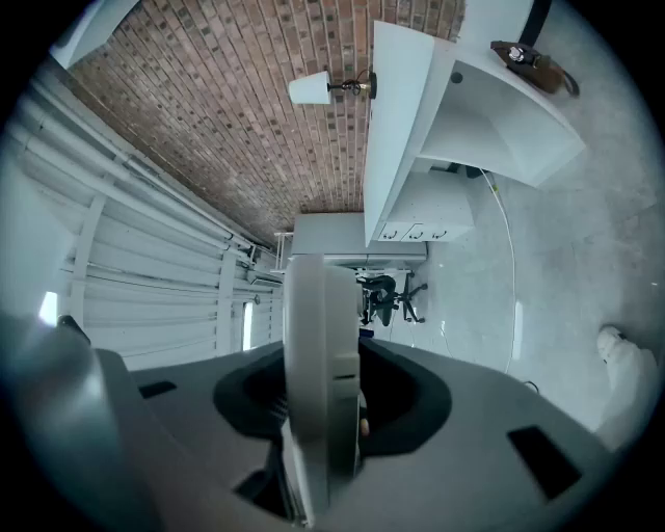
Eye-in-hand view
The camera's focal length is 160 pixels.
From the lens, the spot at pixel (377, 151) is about two feet away.
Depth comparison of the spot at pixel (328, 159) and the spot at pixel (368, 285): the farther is the spot at pixel (368, 285).
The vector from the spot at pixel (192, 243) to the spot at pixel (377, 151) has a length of eight feet.
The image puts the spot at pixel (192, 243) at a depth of five feet.
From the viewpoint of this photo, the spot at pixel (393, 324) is eight feet away.
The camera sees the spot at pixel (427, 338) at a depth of five feet.
